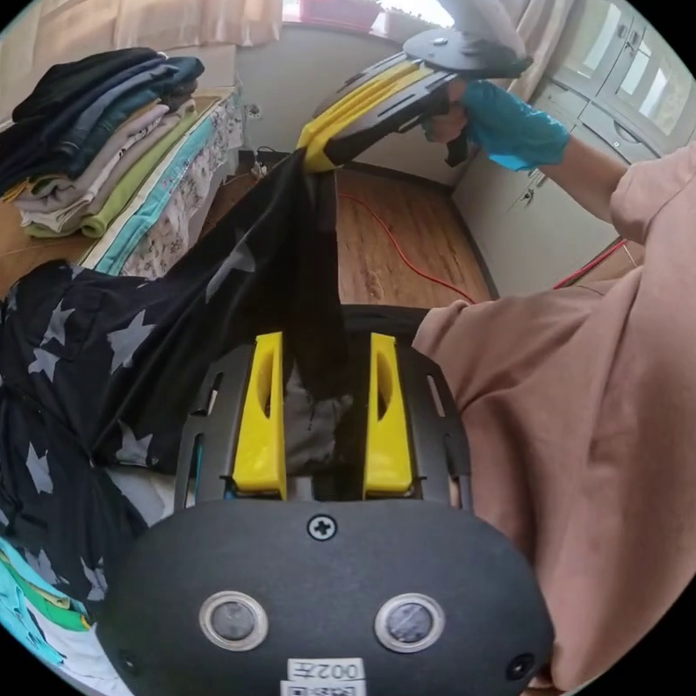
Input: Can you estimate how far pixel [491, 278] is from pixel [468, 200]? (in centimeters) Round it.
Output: about 63 centimeters
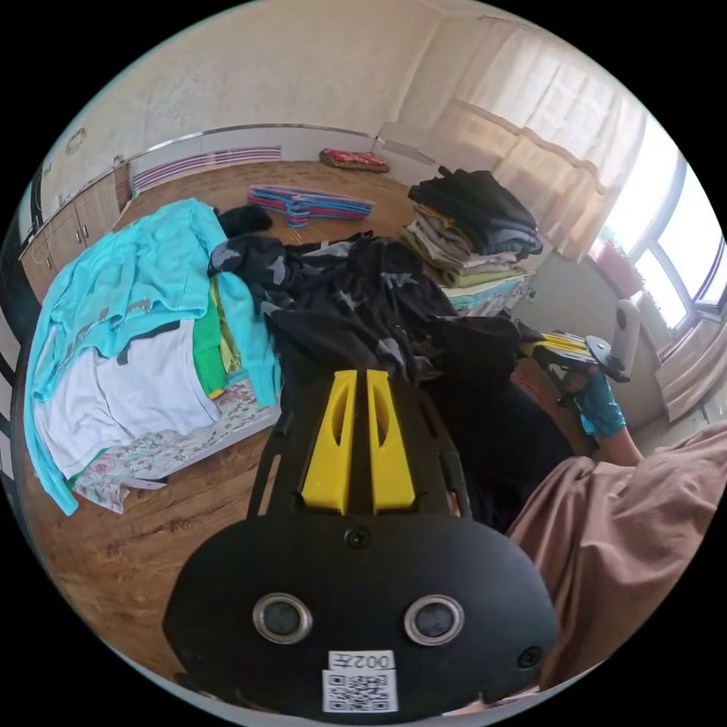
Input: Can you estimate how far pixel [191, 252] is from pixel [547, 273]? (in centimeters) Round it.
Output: about 204 centimeters
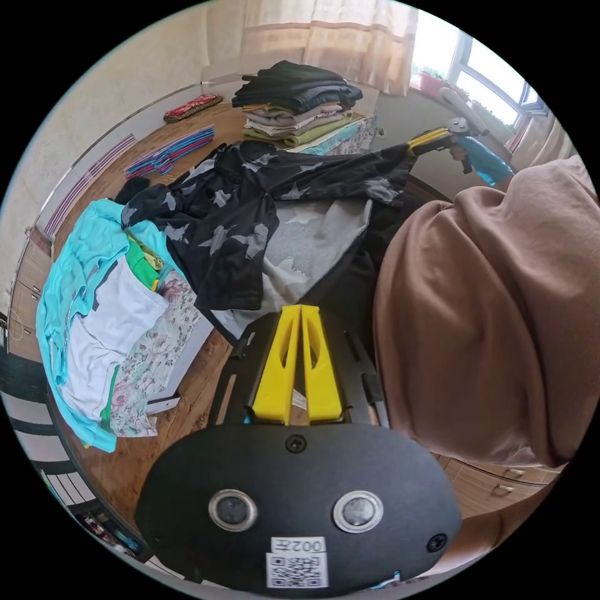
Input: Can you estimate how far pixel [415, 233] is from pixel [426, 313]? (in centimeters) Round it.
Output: about 12 centimeters
